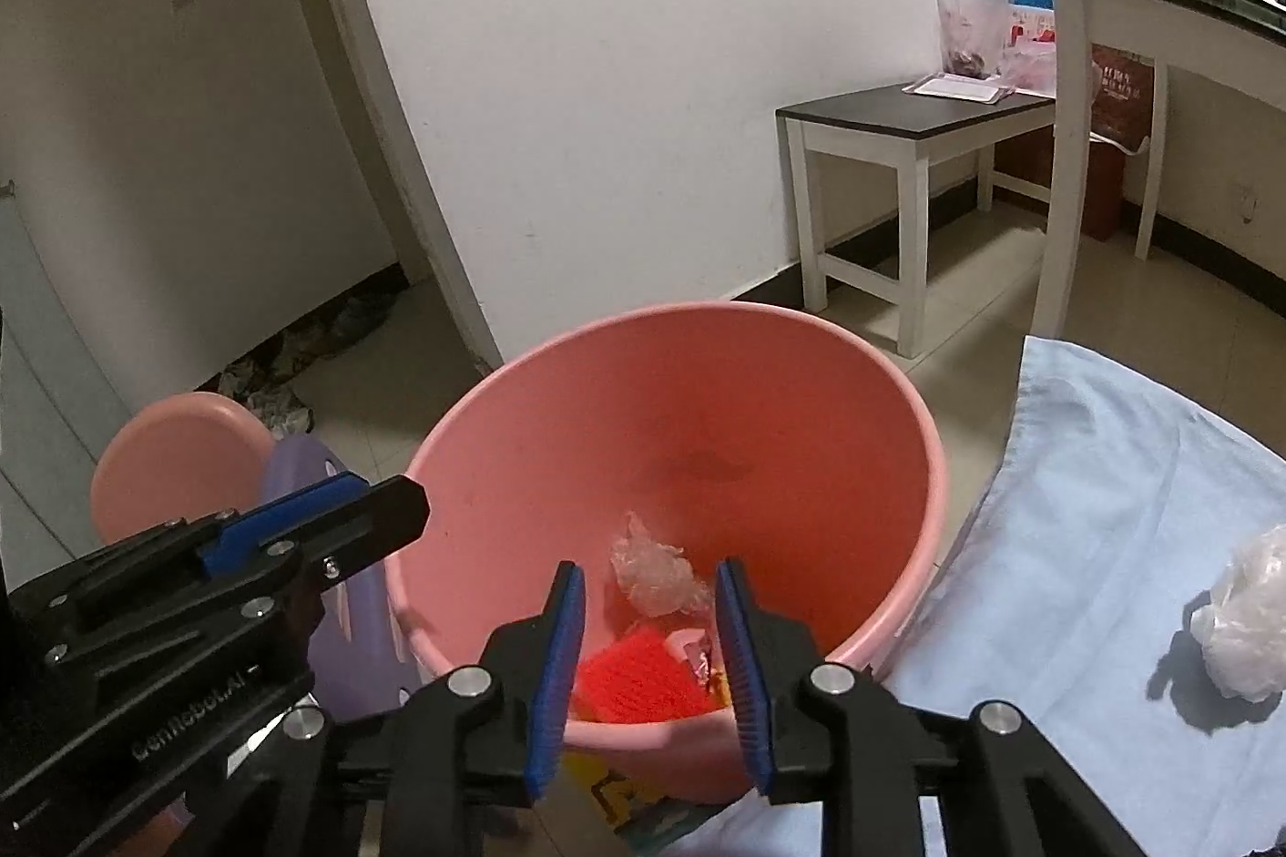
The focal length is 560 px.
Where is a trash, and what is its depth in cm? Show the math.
Pixel: (659, 584)
Opposite edges: (627, 597), (682, 553)
Span in the image = sqrt((682 - 627)**2 + (597 - 553)**2) = 70 px
Physical span ~ 4.8 cm
Depth = focal length * physical span / span in the image = 560 * 4.8 / 70 = 38.4 cm
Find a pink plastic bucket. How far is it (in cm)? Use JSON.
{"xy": [756, 432], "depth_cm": 31.8}
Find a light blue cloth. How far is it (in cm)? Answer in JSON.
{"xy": [1120, 502], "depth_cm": 17.5}
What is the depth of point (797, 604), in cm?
34.1
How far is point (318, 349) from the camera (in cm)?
160.2
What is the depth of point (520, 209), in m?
0.762
